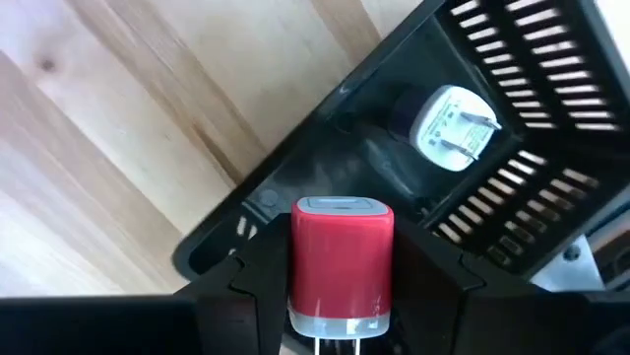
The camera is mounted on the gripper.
- With sorted(objs, key=lambda o: -o.x), would the white plug appear before or after a detection at the image's centre column?
- Before
- In a horizontally mirrored copy of this shot, the plug-in charger block @ x=343, y=261 sits on which side of the white plug, left or right?
- Right
- Which half of the photo could you skip when looking for the part of the black slotted basket @ x=512, y=187, right or left?
- Left
- Plotting raw top-origin pixel (x, y) centers on a standard y-up chart, which point sits nearer the chart's bottom, the white plug or the plug-in charger block @ x=343, y=261?
- The white plug
